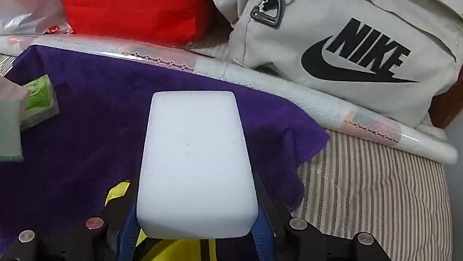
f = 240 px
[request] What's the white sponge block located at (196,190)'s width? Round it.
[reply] ~0.05 m
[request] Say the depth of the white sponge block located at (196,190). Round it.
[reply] ~0.09 m
